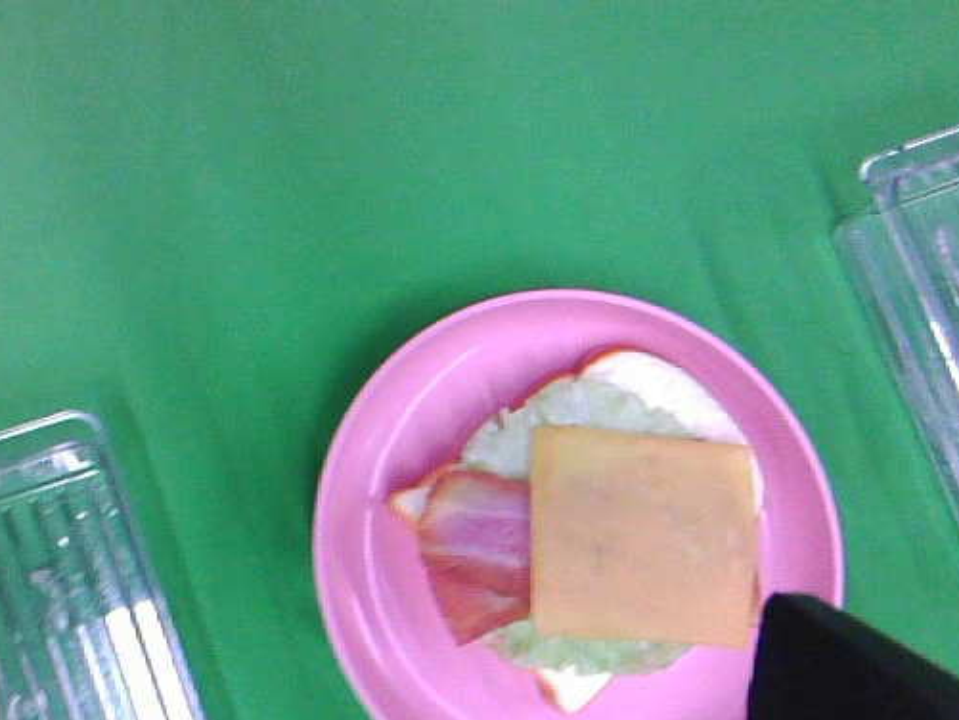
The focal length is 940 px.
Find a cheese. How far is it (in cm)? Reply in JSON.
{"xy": [646, 517], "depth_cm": 36.4}
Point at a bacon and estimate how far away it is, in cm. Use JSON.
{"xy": [475, 544], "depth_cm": 35.7}
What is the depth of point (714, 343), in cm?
37.5
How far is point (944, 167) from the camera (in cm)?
38.7
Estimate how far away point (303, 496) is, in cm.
38.5
